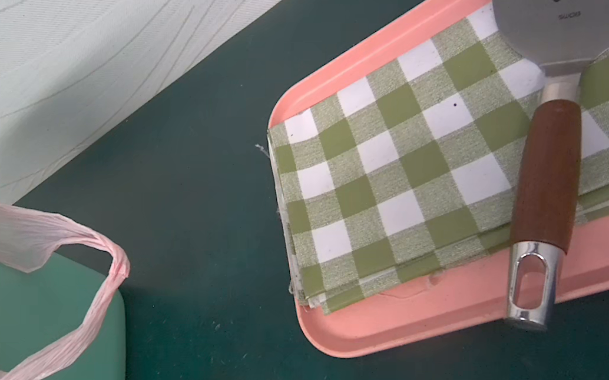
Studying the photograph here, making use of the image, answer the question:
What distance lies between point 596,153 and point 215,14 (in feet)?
1.28

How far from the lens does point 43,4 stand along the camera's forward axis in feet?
1.36

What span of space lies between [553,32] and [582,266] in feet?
0.44

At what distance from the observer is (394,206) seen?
272mm

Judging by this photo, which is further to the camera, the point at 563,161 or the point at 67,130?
the point at 67,130

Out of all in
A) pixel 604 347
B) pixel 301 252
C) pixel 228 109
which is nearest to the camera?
pixel 604 347

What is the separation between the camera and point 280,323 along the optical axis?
28.1 cm

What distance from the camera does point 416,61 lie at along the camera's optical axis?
0.31m

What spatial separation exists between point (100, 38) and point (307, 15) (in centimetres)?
24.5

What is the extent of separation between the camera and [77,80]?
0.49 metres

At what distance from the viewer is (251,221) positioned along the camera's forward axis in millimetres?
337

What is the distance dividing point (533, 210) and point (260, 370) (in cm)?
18.7

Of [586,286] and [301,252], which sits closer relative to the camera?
[586,286]

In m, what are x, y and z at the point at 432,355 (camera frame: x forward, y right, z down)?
(0.231, 0.070, 0.088)

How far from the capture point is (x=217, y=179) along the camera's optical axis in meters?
0.38

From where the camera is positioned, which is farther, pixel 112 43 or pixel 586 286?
pixel 112 43

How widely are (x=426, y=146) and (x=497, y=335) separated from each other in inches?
4.58

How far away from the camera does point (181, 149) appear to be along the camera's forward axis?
1.411 feet

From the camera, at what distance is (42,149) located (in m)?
0.55

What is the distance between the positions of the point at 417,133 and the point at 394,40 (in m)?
0.09

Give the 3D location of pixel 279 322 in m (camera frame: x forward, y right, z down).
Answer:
(0.282, -0.019, 0.090)

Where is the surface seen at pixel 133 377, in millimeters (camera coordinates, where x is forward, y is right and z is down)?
(320, -152, 156)

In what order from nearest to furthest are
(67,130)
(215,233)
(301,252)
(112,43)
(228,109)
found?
1. (301,252)
2. (215,233)
3. (228,109)
4. (112,43)
5. (67,130)
